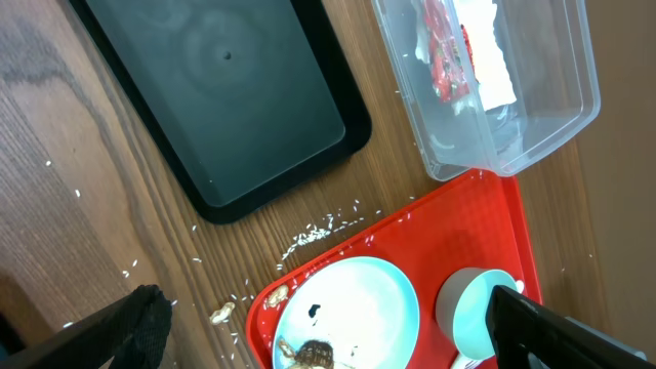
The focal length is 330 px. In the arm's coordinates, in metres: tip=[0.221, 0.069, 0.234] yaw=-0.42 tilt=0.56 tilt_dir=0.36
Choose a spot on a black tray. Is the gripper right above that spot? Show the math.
Black tray: at (272, 80)
Going straight down, the gripper lands at: (221, 201)
Offset right in the image ≈ 0.050 m
Offset up in the image ≈ 0.120 m
Image right, in the arm's axes = (cos(yaw), sin(yaw)) = (cos(-0.42), sin(-0.42)) = (0.913, -0.408)
Image up, in the arm's axes = (-sin(yaw), cos(yaw)) = (0.408, 0.913)
Move = offset right × image right + offset up × image up = 0.050 × (0.913, -0.408) + 0.120 × (0.408, 0.913) = (0.095, 0.089) m
New position = tip + move = (0.221, 0.069) + (0.095, 0.089) = (0.316, 0.158) m
Distance to move = √(0.095² + 0.089²) = 0.130 m
Lined up (within 0.02 m)? 0.130 ≥ 0.02, so no
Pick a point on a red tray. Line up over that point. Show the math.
Red tray: at (458, 230)
Going straight down, the gripper lands at: (221, 201)
Offset right in the image ≈ 0.307 m
Offset up in the image ≈ -0.051 m
Image right, in the arm's axes = (cos(yaw), sin(yaw)) = (cos(-0.42), sin(-0.42)) = (0.913, -0.408)
Image up, in the arm's axes = (-sin(yaw), cos(yaw)) = (0.408, 0.913)
Move = offset right × image right + offset up × image up = 0.307 × (0.913, -0.408) + (-0.051) × (0.408, 0.913) = (0.259, -0.172) m
New position = tip + move = (0.221, 0.069) + (0.259, -0.172) = (0.480, -0.103) m
Distance to move = √(0.259² + (-0.172)²) = 0.311 m
Already lined up (within 0.02 m)? 0.311 ≥ 0.02, so no
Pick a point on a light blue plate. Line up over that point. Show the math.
Light blue plate: at (365, 321)
Going straight down, the gripper lands at: (221, 201)
Offset right in the image ≈ 0.160 m
Offset up in the image ≈ -0.148 m
Image right, in the arm's axes = (cos(yaw), sin(yaw)) = (cos(-0.42), sin(-0.42)) = (0.913, -0.408)
Image up, in the arm's axes = (-sin(yaw), cos(yaw)) = (0.408, 0.913)
Move = offset right × image right + offset up × image up = 0.160 × (0.913, -0.408) + (-0.148) × (0.408, 0.913) = (0.086, -0.200) m
New position = tip + move = (0.221, 0.069) + (0.086, -0.200) = (0.307, -0.131) m
Distance to move = √(0.086² + (-0.200)²) = 0.218 m
Already lined up (within 0.02 m)? 0.218 ≥ 0.02, so no
